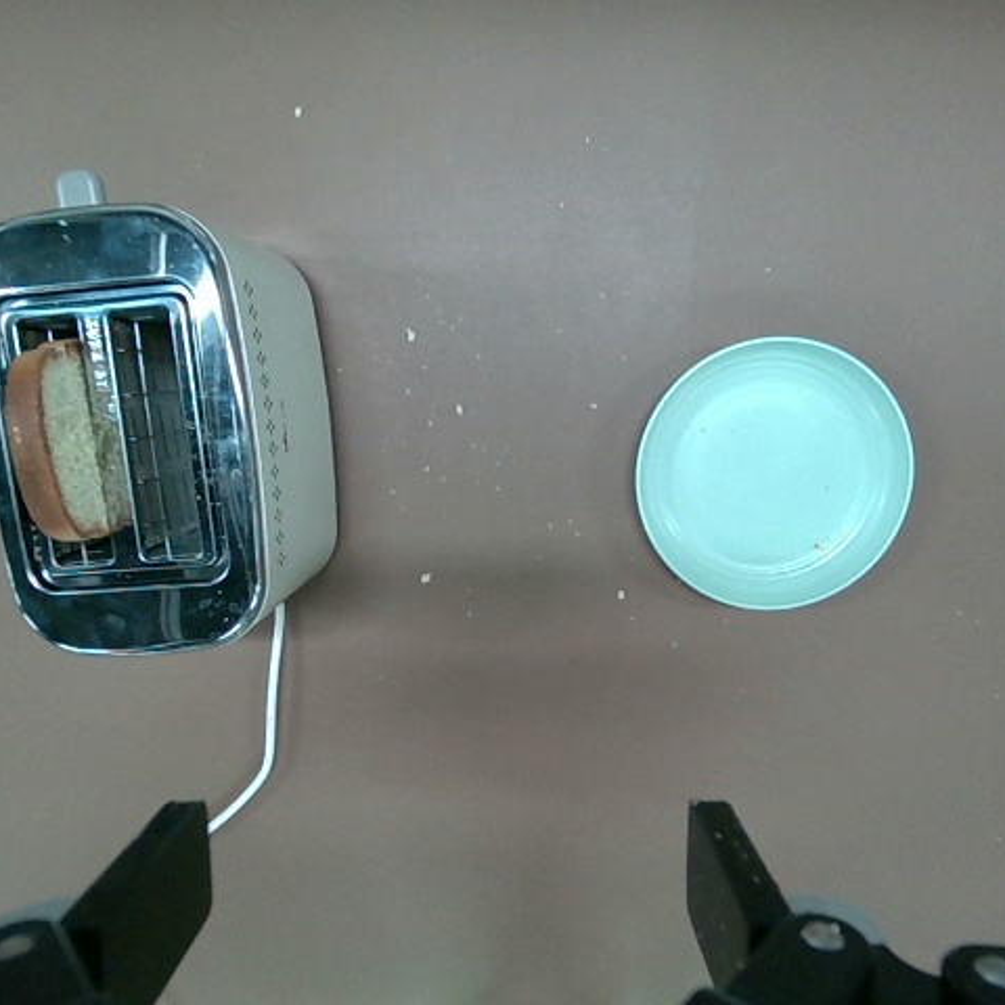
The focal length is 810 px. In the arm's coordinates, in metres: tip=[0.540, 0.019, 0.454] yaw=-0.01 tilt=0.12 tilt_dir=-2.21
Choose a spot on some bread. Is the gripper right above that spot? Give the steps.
Bread: at (65, 451)
Where the gripper would land: (533, 479)
Error right in the image ≈ -0.231 m
Error up in the image ≈ 0.049 m
Image right, in the arm's axes = (cos(yaw), sin(yaw)) = (cos(-0.01), sin(-0.01)) = (1.000, -0.010)
Image up, in the arm's axes = (-sin(yaw), cos(yaw)) = (0.010, 1.000)
Move = error right × image right + error up × image up = -0.231 × (1.000, -0.010) + 0.049 × (0.010, 1.000) = (-0.231, 0.051) m
Goal = tip + move = (0.540, 0.019) + (-0.231, 0.051) = (0.309, 0.070) m
Length of the move = √((-0.231)² + 0.051²) = 0.237 m
Lined up (within 0.02 m)? 0.237 ≥ 0.02, so no
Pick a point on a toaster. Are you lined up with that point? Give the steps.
Toaster: at (191, 319)
Where the gripper would land: (533, 479)
Error right in the image ≈ -0.173 m
Error up in the image ≈ 0.114 m
Image right, in the arm's axes = (cos(yaw), sin(yaw)) = (cos(-0.01), sin(-0.01)) = (1.000, -0.010)
Image up, in the arm's axes = (-sin(yaw), cos(yaw)) = (0.010, 1.000)
Move = error right × image right + error up × image up = -0.173 × (1.000, -0.010) + 0.114 × (0.010, 1.000) = (-0.172, 0.116) m
Goal = tip + move = (0.540, 0.019) + (-0.172, 0.116) = (0.368, 0.135) m
Length of the move = √((-0.172)² + 0.116²) = 0.207 m
Lined up (within 0.02 m)? 0.207 ≥ 0.02, so no
